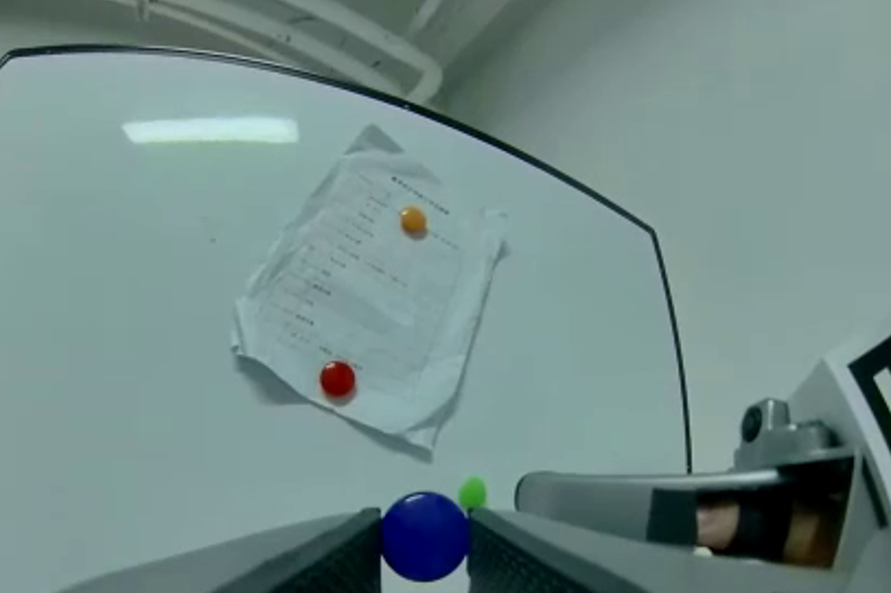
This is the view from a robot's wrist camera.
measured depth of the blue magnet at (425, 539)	11.0 cm.
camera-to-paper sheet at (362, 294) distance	30.1 cm.
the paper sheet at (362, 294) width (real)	20.7 cm.
